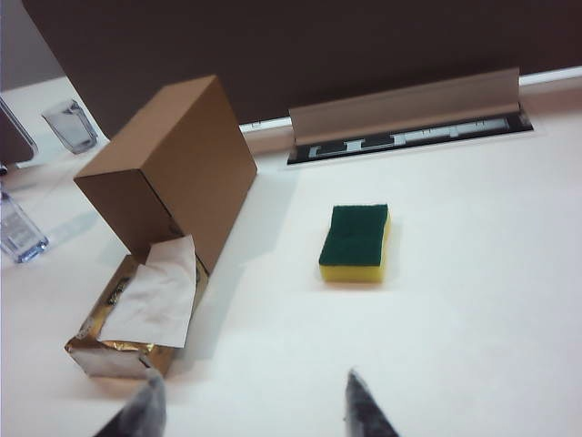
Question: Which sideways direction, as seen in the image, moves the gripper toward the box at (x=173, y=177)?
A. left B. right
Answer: A. left

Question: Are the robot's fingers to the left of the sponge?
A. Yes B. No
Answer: A. Yes

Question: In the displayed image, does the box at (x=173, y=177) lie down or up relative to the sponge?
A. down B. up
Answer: B. up

